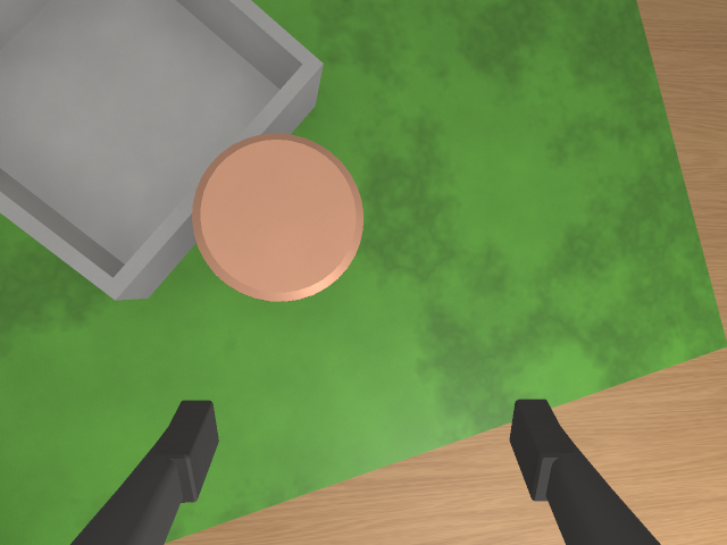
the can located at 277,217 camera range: 8.3in.
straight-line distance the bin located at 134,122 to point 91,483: 8.7in.
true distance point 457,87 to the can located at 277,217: 7.8in.
